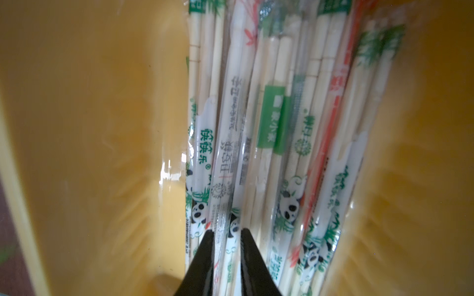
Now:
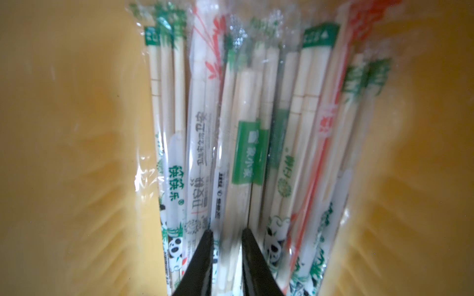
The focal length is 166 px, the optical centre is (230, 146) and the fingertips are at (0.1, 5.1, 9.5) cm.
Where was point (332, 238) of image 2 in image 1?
[347, 201]
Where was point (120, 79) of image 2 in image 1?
[153, 50]
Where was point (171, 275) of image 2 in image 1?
[191, 242]
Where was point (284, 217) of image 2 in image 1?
[303, 175]
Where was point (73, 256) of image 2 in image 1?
[101, 218]
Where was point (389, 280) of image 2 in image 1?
[402, 240]
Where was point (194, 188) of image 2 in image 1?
[223, 152]
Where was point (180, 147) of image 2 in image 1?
[212, 111]
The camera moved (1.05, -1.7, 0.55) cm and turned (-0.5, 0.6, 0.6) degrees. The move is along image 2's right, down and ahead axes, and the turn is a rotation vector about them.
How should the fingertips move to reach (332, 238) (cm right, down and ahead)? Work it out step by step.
Same point in image 1: (347, 201)
Lens distortion: small
Without the rotation = (347, 201) rotated by (0.5, -0.6, -0.6) degrees = (345, 198)
Disparity in y = 198 − 238 = -40 px
Pixels from centre = 198 − 146 = 52 px
Depth = (focal length × move down − pixels from centre × move ahead) / disparity = (166 × (-1.7) − 52 × 0.55) / (-40) = (-282.2 − 28.6) / (-40) = -310.8 / (-40) = 7.8 cm
Right of the camera ≈ 4.8 cm
Down from the camera ≈ 4.0 cm
Offset = (right, down, depth) − fingertips = (4.8, 4.0, 7.8) − (0.1, 5.1, 9.5) = (4.7, -1.1, -1.7) cm
Is that point where the fingertips would close? maybe
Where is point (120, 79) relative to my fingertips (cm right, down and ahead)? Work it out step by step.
Same point in image 1: (153, 50)
Lens distortion: small, but non-square pixels can throw off triangulation
Depth ≈ 7.8 cm
Right of the camera ≈ -5.2 cm
Down from the camera ≈ -2.9 cm
Offset = (right, down, depth) − fingertips = (-5.2, -2.9, 7.8) − (0.1, 5.1, 9.5) = (-5.3, -8.0, -1.7) cm
Is that point where the fingertips would close? no
